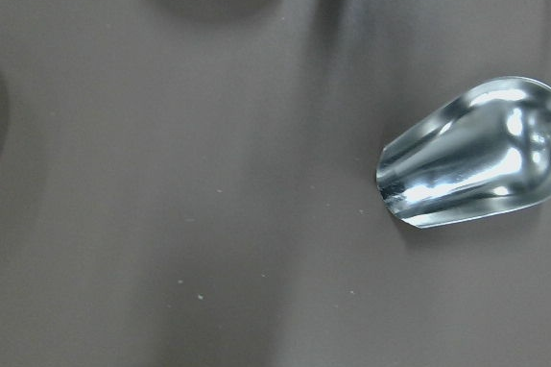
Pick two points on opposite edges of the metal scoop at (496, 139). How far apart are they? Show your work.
Actual size: about 9.9 cm
Opposite edges: (485, 82), (510, 211)
Size in the image = sqrt((510 - 485)^2 + (211 - 82)^2) = 131 px
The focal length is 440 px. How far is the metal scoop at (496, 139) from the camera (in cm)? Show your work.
Depth = focal length * actual size / size in the image = 440 * 9.9 / 131 = 33.3 cm
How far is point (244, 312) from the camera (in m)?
0.347
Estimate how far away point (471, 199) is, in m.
0.341
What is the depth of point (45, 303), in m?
0.345
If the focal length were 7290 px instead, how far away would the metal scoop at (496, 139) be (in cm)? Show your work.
Depth = focal length * actual size / size in the image = 7290 * 9.9 / 131 = 550.9 cm
